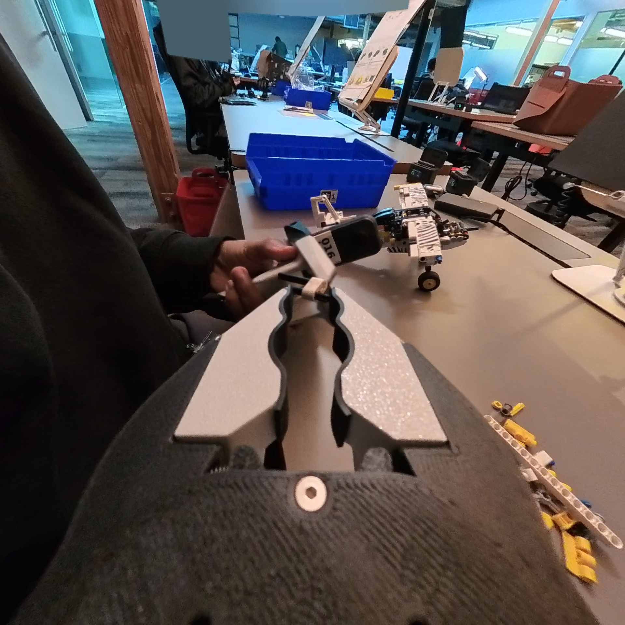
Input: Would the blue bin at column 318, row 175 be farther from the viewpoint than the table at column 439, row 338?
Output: yes
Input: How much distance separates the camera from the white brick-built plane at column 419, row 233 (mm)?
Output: 324 mm
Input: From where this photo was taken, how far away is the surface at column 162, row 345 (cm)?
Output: 25.1 cm
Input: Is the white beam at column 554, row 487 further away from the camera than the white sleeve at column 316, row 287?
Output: yes
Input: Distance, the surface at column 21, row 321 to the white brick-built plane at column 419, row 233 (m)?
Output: 0.360 m
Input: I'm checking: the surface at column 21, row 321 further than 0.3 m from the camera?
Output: no
